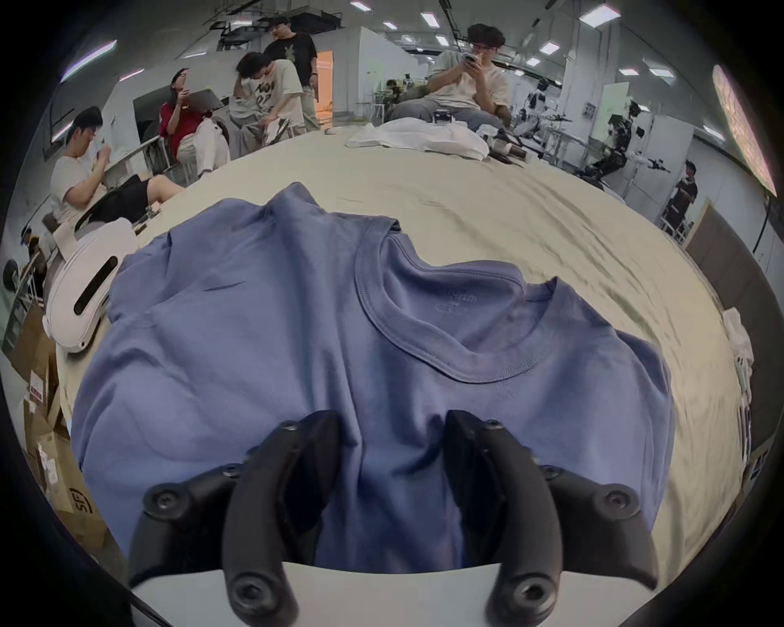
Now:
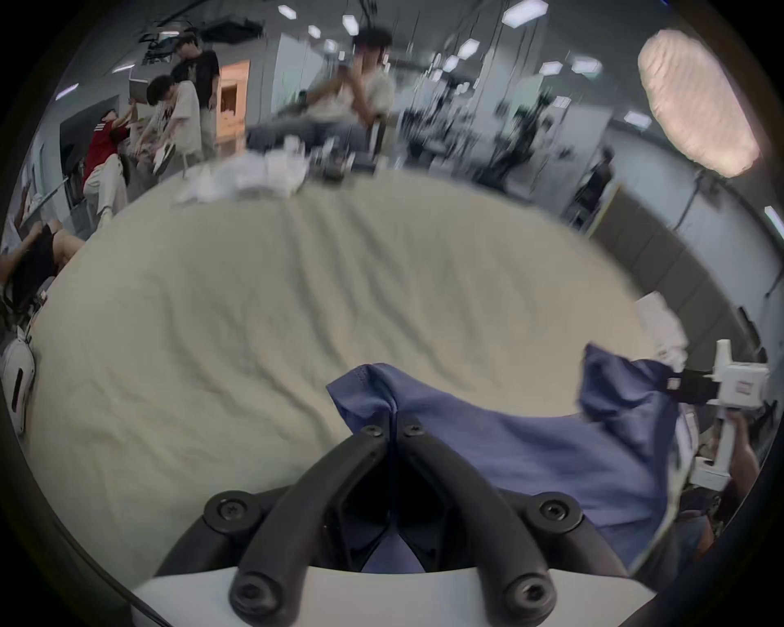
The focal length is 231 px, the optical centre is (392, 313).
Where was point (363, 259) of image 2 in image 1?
[582, 224]
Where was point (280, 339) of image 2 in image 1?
[576, 263]
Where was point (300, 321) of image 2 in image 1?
[580, 255]
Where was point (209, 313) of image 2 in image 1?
[503, 228]
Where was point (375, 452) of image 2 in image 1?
on the gripper
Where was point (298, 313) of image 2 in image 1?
[574, 249]
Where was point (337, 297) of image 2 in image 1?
[588, 246]
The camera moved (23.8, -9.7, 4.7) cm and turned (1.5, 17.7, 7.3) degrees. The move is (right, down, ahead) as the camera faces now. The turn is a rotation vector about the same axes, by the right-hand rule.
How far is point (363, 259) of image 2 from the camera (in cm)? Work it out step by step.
In image 1: (582, 224)
Lens distortion: too large to triangulate
Estimated depth ≈ 32.4 cm
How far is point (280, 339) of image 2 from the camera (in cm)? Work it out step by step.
In image 1: (576, 263)
Lens distortion: too large to triangulate
Estimated depth ≈ 21.1 cm
